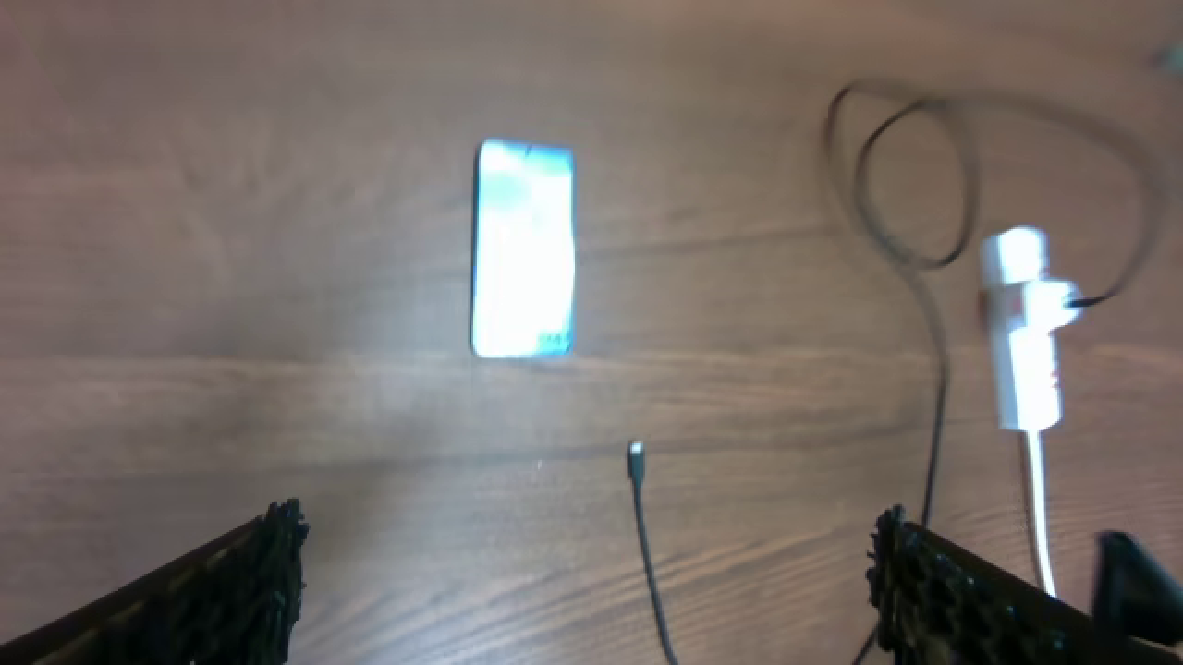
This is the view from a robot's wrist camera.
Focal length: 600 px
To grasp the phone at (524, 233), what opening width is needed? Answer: 76 millimetres
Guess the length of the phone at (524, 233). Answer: 163 millimetres
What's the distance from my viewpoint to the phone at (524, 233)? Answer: 454 millimetres
